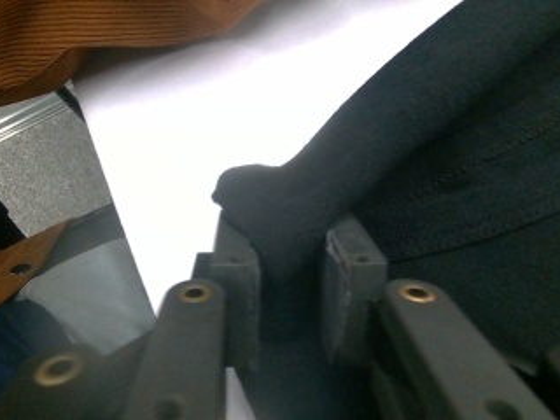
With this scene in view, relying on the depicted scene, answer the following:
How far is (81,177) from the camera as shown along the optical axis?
3.251ft

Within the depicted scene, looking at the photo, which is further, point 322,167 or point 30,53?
point 30,53

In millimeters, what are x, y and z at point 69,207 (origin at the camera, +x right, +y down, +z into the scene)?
(-553, -7, 950)

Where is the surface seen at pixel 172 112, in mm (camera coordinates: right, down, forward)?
(-43, -38, 147)

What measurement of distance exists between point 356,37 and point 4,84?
0.471 feet

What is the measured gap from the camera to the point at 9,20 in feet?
0.407

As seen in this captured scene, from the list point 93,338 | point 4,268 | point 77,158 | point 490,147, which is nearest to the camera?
point 490,147

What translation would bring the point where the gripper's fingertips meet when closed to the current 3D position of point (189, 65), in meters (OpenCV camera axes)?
(-0.038, -0.068, 0.047)

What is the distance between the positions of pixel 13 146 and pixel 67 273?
3.427 feet

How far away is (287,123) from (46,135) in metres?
1.172

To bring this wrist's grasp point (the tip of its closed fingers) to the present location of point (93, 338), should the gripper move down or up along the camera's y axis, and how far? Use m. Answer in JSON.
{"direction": "down", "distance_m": 0.071}

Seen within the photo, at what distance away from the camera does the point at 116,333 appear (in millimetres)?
222

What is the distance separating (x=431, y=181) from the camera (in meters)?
0.122

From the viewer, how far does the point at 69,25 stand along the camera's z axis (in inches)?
5.19

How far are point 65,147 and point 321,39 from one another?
108.9 centimetres

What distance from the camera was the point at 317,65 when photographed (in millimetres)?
157

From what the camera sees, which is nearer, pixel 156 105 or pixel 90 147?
pixel 156 105

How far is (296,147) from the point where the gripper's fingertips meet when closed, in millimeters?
34

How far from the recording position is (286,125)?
0.143m

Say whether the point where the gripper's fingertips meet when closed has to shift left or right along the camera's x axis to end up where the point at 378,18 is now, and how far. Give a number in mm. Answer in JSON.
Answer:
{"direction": "right", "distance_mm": 44}

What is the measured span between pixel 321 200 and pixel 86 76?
0.128m

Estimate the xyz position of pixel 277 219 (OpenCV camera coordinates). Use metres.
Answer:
(-0.001, 0.002, 0.092)

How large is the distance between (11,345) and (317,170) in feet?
0.718

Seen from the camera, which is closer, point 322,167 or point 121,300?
point 322,167

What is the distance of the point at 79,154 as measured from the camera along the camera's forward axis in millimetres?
1026

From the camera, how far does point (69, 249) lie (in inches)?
11.50

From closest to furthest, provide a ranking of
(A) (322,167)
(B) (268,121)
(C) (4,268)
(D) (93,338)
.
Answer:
(A) (322,167) < (B) (268,121) < (D) (93,338) < (C) (4,268)
